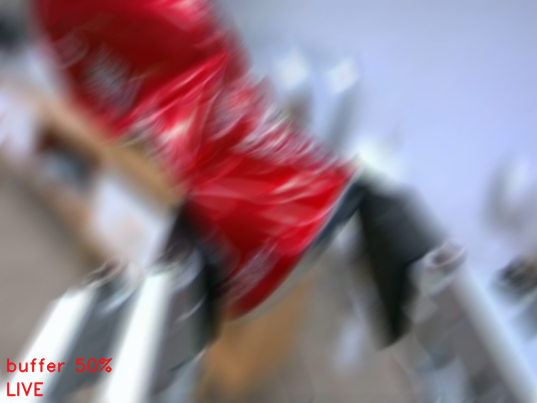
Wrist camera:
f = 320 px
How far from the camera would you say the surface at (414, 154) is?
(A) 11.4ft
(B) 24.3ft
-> (A)
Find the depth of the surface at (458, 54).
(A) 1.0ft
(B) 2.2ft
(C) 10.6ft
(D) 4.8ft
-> (C)
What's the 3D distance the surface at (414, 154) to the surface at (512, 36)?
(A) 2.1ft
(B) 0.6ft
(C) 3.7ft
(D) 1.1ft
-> (C)
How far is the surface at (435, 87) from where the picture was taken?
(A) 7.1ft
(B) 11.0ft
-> (B)
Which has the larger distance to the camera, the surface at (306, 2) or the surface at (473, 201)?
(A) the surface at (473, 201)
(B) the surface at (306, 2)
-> (B)
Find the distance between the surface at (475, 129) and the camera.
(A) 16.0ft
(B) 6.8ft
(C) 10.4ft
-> (C)
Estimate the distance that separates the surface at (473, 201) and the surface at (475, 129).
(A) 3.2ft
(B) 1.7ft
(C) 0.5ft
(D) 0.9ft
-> (B)
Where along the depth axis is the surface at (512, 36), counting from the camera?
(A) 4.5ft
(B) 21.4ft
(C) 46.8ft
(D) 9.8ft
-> (D)
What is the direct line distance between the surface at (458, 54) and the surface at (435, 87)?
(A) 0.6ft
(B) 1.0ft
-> (B)
